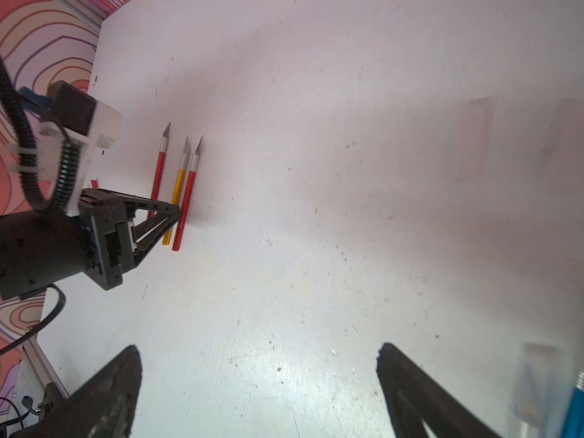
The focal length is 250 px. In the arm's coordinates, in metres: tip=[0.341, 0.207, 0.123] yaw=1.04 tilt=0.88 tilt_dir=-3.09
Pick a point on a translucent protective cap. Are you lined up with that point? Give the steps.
Translucent protective cap: at (537, 379)
Spot straight below the gripper: (344, 321)
Offset right in the picture ~ 0.099 m
Offset up in the picture ~ -0.018 m
Picture right, in the arm's axes = (cos(yaw), sin(yaw)) = (cos(1.04), sin(1.04)) = (0.506, 0.862)
Picture up, in the arm's axes = (-sin(yaw), cos(yaw)) = (-0.862, 0.506)
Move = offset right * picture right + offset up * picture up = 0.099 * (0.506, 0.862) + (-0.018) * (-0.862, 0.506) = (0.066, 0.076) m
Goal = tip + move = (0.341, 0.207) + (0.066, 0.076) = (0.407, 0.283) m
Length of the move = sqrt(0.066**2 + 0.076**2) = 0.101 m
Lined up (within 0.02 m)? 0.101 >= 0.02, so no
